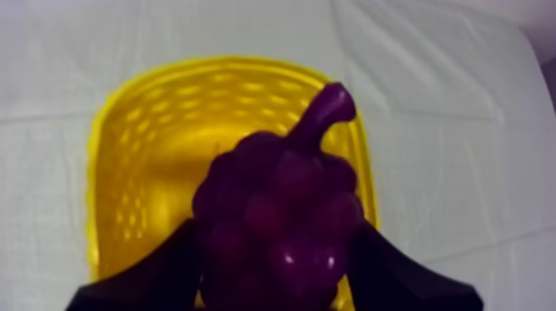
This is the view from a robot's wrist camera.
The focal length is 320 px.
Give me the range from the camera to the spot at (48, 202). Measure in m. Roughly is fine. About 0.24 m.
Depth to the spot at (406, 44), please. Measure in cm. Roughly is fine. It's roughly 37 cm from the lens.
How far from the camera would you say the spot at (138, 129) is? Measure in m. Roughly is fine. It's 0.22 m away.
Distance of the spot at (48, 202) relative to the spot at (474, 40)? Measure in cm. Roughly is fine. Roughly 59 cm in a straight line.
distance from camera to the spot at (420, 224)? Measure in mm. Looks like 321 mm.
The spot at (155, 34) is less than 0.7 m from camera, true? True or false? True
